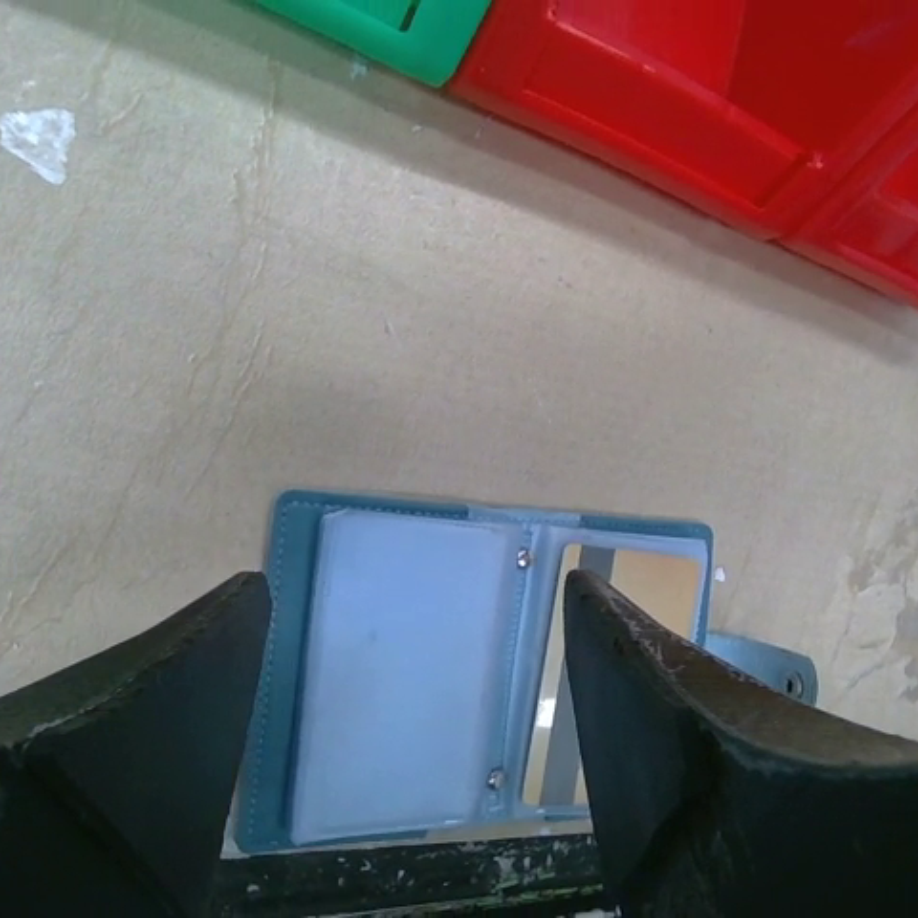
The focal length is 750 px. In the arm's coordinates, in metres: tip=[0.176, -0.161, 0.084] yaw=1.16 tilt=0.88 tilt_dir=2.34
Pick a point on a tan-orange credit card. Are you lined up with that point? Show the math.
Tan-orange credit card: at (660, 582)
Going straight down, the gripper lands at: (325, 546)
Gap right in the image ≈ 0.114 m
Gap up in the image ≈ -0.018 m
Image right, in the arm's axes = (cos(yaw), sin(yaw)) = (cos(1.16), sin(1.16)) = (0.399, 0.917)
Image up, in the arm's axes = (-sin(yaw), cos(yaw)) = (-0.917, 0.399)
Move = gap right × image right + gap up × image up = 0.114 × (0.399, 0.917) + (-0.018) × (-0.917, 0.399) = (0.062, 0.097) m
Target = tip + move = (0.176, -0.161) + (0.062, 0.097) = (0.238, -0.064) m
Distance to move = √(0.062² + 0.097²) = 0.115 m
Lined up (within 0.02 m)? 0.115 ≥ 0.02, so no
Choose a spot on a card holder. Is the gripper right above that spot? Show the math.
Card holder: at (410, 664)
Going straight down, the gripper lands at: (325, 546)
Gap right in the image ≈ 0.026 m
Gap up in the image ≈ -0.037 m
Image right, in the arm's axes = (cos(yaw), sin(yaw)) = (cos(1.16), sin(1.16)) = (0.399, 0.917)
Image up, in the arm's axes = (-sin(yaw), cos(yaw)) = (-0.917, 0.399)
Move = gap right × image right + gap up × image up = 0.026 × (0.399, 0.917) + (-0.037) × (-0.917, 0.399) = (0.044, 0.009) m
Target = tip + move = (0.176, -0.161) + (0.044, 0.009) = (0.220, -0.152) m
Distance to move = √(0.044² + 0.009²) = 0.045 m
Lined up (within 0.02 m)? 0.045 ≥ 0.02, so no
